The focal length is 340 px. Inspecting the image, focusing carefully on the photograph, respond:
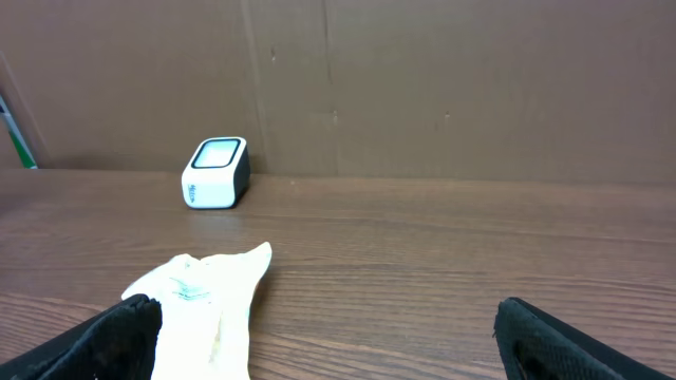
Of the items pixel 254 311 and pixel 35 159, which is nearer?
pixel 254 311

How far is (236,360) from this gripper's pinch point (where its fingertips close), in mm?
204

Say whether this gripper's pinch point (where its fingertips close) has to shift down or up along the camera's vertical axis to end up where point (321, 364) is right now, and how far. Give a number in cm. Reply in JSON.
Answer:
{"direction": "down", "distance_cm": 11.5}

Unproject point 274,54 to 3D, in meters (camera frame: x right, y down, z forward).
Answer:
(-0.105, -0.233, 0.592)

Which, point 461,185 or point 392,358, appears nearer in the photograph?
point 392,358

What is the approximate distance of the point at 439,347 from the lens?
0.971ft

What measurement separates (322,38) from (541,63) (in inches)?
13.18

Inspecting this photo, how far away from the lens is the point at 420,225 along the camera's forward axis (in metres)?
0.473

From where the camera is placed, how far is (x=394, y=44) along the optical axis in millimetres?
537

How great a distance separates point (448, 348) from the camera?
29.4 centimetres

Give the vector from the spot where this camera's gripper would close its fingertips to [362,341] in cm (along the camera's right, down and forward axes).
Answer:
(2.5, 10.3, 21.3)

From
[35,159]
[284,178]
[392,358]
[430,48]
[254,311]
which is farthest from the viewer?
[35,159]

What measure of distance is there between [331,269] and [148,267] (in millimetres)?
237

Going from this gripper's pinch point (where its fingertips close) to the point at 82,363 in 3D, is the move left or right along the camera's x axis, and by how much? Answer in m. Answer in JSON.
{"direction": "left", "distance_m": 0.049}

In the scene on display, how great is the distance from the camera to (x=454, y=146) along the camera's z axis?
57.9cm

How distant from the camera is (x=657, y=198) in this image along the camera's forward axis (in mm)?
486

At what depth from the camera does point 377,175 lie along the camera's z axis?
63.8cm

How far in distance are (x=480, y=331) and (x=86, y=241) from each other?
0.542 m

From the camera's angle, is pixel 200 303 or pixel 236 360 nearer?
pixel 236 360

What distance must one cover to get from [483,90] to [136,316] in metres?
0.560

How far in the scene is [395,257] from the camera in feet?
1.365

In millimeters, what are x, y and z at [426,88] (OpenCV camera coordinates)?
(147, -162, 552)

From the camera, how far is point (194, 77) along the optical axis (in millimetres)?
651

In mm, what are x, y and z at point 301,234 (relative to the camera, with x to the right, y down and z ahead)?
(-46, 64, 477)

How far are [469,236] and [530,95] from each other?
0.252 m

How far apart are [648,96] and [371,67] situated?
1.306 feet

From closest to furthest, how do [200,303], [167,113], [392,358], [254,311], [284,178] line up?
[392,358], [200,303], [254,311], [284,178], [167,113]
